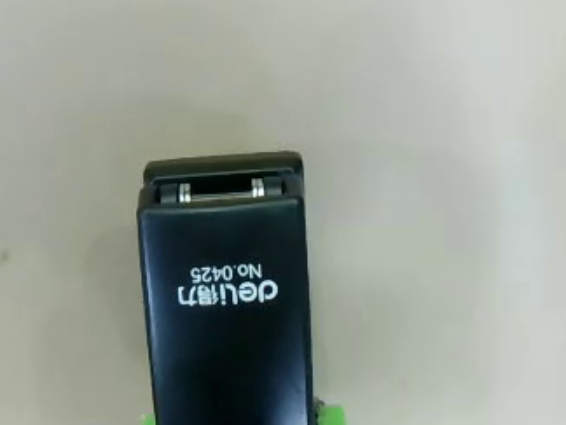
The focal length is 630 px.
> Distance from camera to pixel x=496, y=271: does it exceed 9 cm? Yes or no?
yes
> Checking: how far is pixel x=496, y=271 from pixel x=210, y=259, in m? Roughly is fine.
Close to 0.12 m.
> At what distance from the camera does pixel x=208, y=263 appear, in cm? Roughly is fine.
About 11 cm from the camera.
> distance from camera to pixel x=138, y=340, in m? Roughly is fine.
Estimated at 0.17 m.
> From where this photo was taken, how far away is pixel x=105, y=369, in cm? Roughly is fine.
Maybe 17 cm.
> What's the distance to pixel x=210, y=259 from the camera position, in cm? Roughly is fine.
Close to 11 cm.
